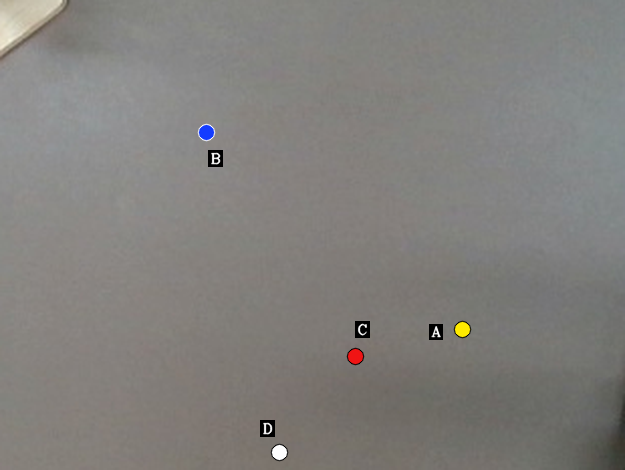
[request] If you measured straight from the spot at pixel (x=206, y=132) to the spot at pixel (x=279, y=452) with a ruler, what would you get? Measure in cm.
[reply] 26.0 centimetres
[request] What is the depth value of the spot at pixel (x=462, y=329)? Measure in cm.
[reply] 62.1 centimetres
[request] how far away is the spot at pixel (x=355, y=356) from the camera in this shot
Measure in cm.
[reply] 61.8 centimetres
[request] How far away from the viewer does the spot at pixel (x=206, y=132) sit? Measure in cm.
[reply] 59.7 centimetres
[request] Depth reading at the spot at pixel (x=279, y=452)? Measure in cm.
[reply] 62.0 centimetres
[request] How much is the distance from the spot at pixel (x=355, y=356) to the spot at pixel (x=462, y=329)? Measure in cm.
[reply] 8.5 centimetres
